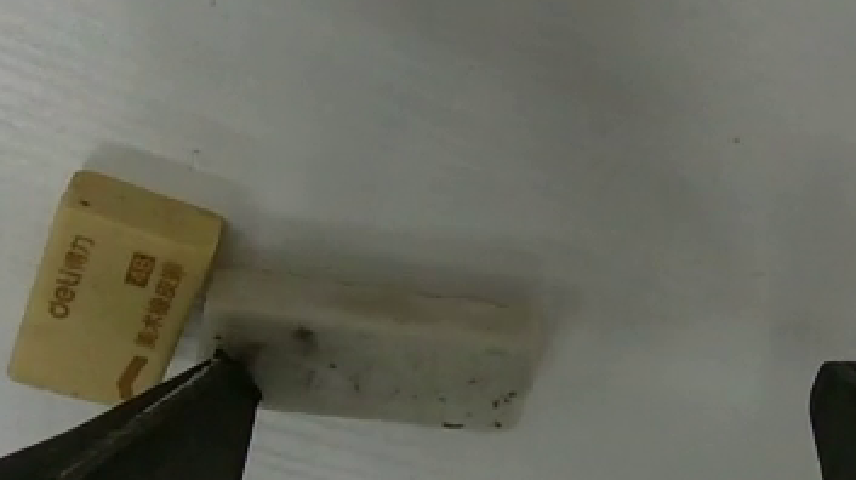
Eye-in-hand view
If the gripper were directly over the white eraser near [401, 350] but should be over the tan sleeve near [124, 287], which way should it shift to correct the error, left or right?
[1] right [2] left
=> 2
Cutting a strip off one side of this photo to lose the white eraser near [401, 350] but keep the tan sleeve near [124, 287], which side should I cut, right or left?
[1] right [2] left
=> 1
